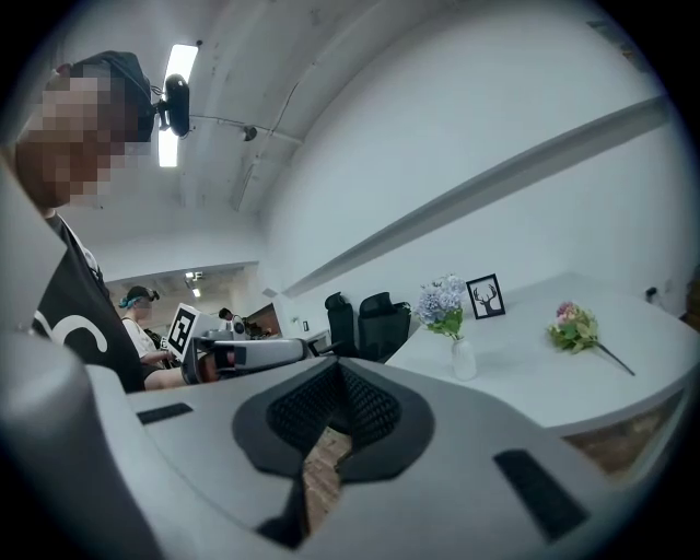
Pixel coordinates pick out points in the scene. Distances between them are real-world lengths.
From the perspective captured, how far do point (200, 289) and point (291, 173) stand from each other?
4.098 m

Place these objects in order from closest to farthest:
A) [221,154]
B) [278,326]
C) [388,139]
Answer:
[388,139] → [221,154] → [278,326]

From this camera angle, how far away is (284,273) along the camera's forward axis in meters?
2.387

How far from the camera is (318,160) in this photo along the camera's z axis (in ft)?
5.089

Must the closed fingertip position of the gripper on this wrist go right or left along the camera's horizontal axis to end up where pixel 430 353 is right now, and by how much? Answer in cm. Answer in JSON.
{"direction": "right", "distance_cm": 36.1}

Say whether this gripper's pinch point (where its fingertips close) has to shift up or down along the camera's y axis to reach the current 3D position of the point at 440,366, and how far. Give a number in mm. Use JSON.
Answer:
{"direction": "down", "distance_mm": 243}

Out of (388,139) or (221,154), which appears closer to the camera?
(388,139)

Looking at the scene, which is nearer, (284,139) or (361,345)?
(361,345)

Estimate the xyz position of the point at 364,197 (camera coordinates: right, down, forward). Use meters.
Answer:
(0.174, -0.674, 1.262)

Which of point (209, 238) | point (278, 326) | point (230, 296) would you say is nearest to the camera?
point (209, 238)

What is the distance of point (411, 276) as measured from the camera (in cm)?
124.8

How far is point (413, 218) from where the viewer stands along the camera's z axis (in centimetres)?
116.4

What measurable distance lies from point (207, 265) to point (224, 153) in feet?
5.141

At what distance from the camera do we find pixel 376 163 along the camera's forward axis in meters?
1.125

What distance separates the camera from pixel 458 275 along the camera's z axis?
1.000m

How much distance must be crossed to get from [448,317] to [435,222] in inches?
38.12

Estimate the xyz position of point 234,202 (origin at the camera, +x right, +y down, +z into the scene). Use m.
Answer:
(-1.899, -1.349, 2.437)

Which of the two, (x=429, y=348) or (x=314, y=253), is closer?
(x=429, y=348)

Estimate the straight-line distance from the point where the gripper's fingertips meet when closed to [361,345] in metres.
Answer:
1.329

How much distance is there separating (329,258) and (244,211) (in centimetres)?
218.3

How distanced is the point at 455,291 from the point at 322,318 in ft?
6.508

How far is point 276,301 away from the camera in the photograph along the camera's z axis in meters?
2.725

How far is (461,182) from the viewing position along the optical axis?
771 mm

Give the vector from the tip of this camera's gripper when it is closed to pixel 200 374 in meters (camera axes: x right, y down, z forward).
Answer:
(-0.149, 0.050, 0.025)

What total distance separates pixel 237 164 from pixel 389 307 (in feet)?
8.724

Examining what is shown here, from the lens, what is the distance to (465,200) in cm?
89.1

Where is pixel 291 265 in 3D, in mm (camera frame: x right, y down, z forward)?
(-714, -203, 2213)
